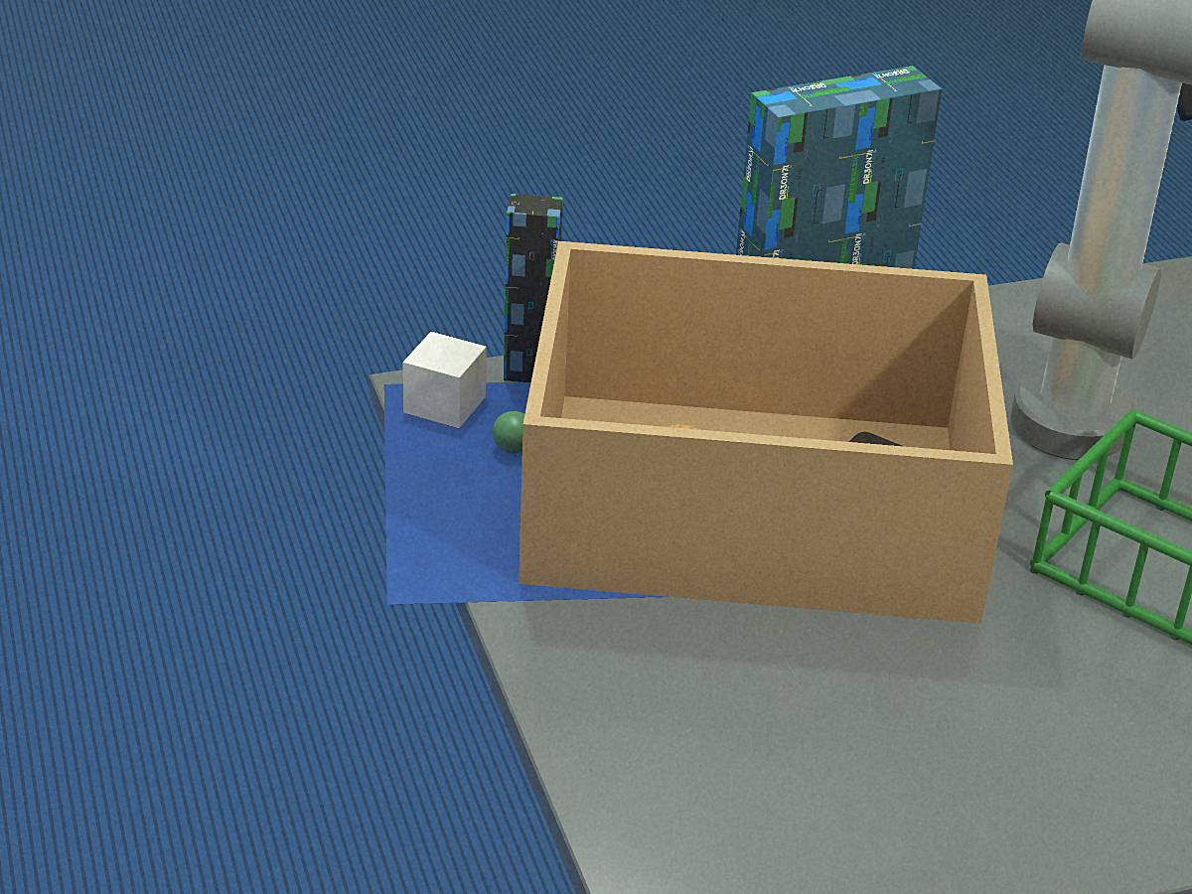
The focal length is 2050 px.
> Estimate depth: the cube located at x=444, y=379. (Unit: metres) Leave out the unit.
1.94
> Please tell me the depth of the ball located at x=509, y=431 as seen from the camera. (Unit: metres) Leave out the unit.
1.91
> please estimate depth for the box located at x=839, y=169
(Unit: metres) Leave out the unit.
1.96
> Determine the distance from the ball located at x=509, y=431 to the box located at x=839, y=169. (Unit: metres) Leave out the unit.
0.40
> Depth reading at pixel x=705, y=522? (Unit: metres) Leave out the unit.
1.72
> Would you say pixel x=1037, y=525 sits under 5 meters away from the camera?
yes
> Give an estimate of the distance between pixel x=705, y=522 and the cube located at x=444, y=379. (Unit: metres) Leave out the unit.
0.34
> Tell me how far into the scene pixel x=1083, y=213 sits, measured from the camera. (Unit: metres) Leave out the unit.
1.85
